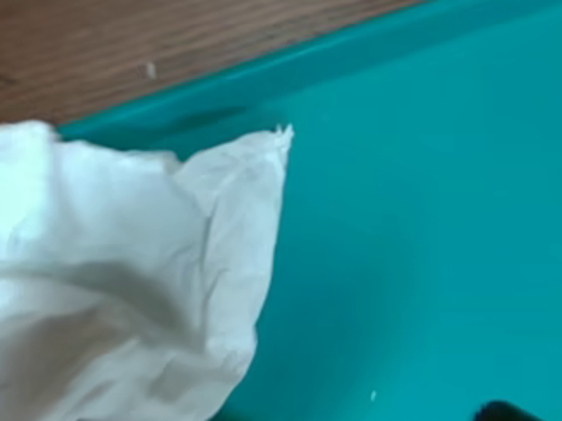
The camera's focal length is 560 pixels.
The spot at pixel 542,232 — depth? It's roughly 0.245 meters from the lens.
Need depth of the spot at pixel 439,354 from the camera. Depth: 0.244 meters.
What is the distance between the spot at pixel 372,267 and the spot at pixel 281,359, measured point to point? approx 0.055 meters
how far away is the spot at pixel 67,26 from the camera in this shot Around 0.223 meters.
Please estimate how far the spot at pixel 542,232 lies from the spot at pixel 439,354. Around 0.067 meters.
